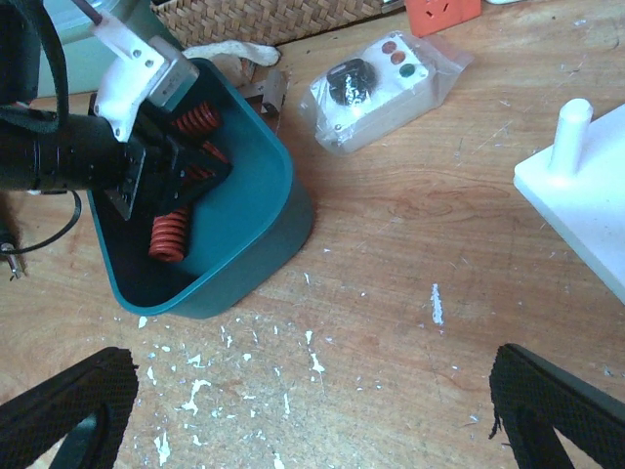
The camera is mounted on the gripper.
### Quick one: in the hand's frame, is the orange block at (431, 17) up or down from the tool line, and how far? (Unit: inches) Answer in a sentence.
The up/down move of the end effector in its own frame that lines it up with the orange block at (431, 17) is 3.6 in up.

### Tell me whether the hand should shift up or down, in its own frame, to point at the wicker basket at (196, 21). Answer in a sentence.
For pointing at the wicker basket at (196, 21), the required vertical shift in the tool frame is up.

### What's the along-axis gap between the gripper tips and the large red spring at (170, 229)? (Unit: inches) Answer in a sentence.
Only counting the approach direction, the large red spring at (170, 229) is forward of the fingertip plane by 9.0 in.

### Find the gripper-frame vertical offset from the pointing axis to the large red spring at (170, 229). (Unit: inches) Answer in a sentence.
The TCP, moving up or down in the gripper's frame to center on the large red spring at (170, 229), needs to go 3.0 in down.

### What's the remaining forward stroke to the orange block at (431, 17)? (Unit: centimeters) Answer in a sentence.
Along the tool axis, the orange block at (431, 17) sits beyond the tool tip by 30.8 cm.

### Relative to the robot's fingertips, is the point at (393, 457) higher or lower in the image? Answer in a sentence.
The point at (393, 457) is lower in the image.

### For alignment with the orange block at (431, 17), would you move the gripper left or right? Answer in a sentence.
Relative to the end effector, the orange block at (431, 17) falls on the right.

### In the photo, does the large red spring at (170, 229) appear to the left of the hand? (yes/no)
yes

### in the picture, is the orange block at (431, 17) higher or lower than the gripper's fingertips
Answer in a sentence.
The orange block at (431, 17) is higher in the picture.

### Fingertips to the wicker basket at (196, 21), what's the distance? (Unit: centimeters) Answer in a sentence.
Measured at the fingertips, my distance to the wicker basket at (196, 21) is 43.0 cm.

